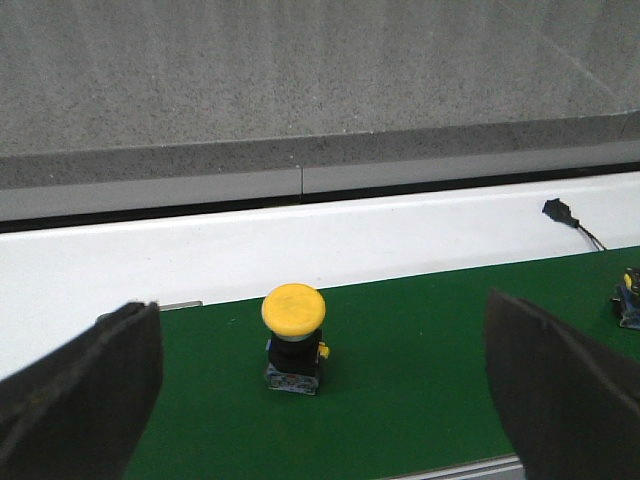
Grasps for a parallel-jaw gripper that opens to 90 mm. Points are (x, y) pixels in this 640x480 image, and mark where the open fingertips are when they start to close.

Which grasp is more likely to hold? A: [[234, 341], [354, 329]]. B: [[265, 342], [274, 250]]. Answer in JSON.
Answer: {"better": "A", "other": "finger_hits_object"}

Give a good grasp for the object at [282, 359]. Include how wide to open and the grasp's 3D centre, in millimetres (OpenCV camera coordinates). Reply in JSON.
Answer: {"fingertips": [[248, 336], [341, 331]], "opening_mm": 59, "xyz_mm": [-16, 74, 311]}

